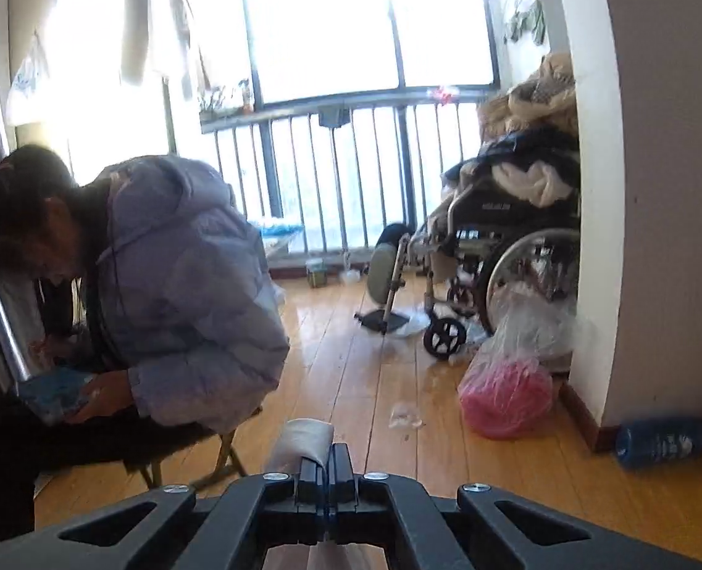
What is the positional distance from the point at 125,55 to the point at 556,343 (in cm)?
184.7

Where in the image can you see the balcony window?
(359,15)

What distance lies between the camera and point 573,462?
99.1cm

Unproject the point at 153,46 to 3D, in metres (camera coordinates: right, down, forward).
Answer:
(-0.781, -1.011, 1.596)

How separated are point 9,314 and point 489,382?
1323 mm

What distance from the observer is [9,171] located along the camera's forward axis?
60.6 centimetres

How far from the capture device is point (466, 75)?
2.356 meters

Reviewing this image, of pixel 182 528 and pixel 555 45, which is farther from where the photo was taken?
pixel 555 45

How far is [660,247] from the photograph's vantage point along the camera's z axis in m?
0.851

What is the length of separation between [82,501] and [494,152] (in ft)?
5.117

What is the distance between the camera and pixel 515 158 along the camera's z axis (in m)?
1.242

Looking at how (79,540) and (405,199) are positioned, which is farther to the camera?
(405,199)

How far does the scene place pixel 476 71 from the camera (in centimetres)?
234.2

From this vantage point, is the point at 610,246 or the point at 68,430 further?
the point at 610,246

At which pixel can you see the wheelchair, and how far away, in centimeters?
[501, 268], 130.8 centimeters

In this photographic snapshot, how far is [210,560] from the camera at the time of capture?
0.189 ft

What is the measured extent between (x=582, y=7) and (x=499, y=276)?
31.58 inches

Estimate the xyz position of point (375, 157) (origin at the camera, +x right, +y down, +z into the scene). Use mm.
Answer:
(139, -720, 2537)

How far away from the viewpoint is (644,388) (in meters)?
0.941
